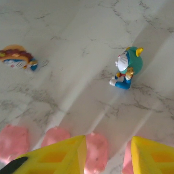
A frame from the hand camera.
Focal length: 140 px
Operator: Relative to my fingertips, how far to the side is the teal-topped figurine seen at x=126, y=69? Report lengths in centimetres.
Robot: right by 1.8 centimetres
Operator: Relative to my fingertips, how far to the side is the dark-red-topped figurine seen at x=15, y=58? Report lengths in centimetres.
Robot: left by 10.6 centimetres
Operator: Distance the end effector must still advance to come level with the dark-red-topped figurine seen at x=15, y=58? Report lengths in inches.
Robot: 3.5 inches
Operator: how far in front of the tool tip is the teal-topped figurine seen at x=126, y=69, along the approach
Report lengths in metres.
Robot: 0.074 metres
